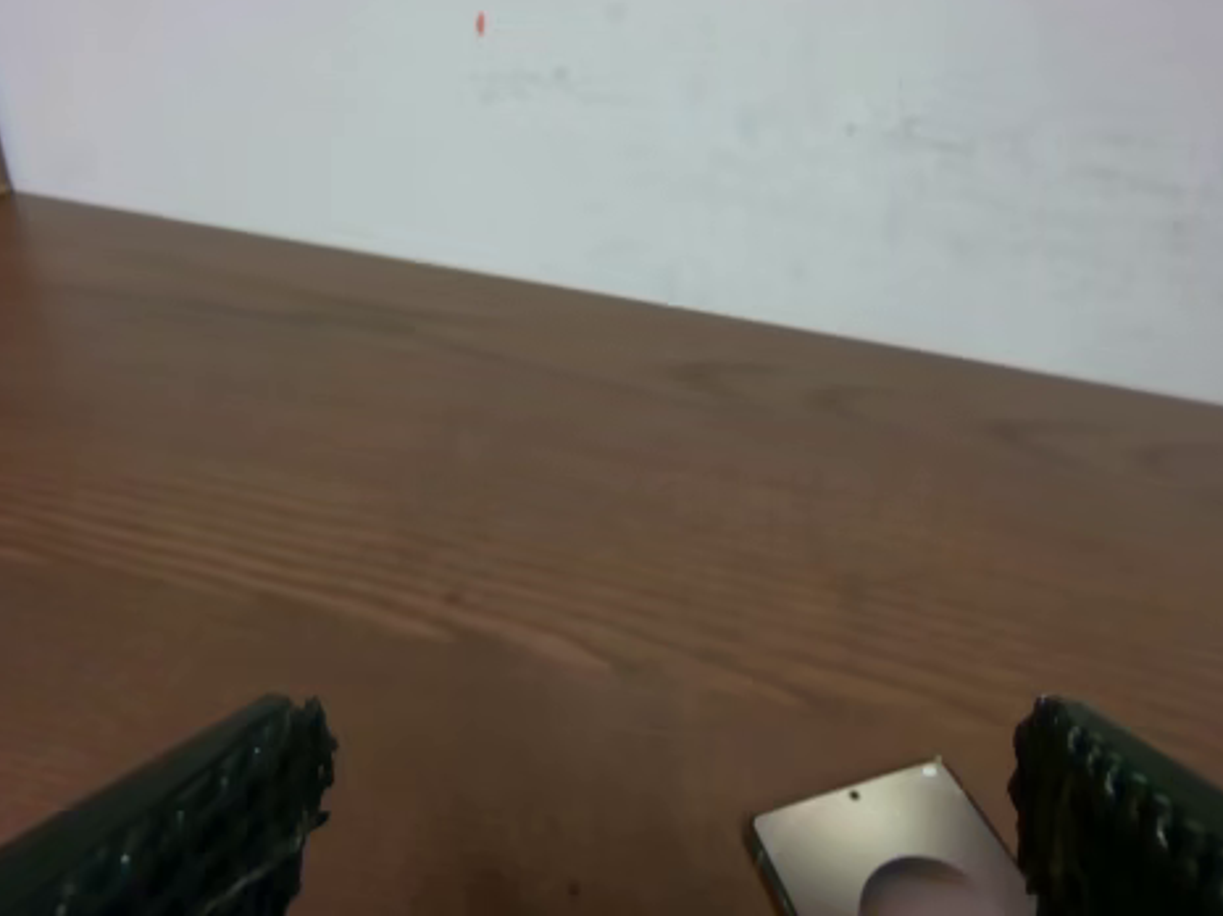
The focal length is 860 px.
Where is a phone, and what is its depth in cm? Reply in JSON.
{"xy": [882, 848], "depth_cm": 26.0}
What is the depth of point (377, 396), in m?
0.46
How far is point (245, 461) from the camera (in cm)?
39.1
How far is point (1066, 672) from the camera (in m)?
0.35
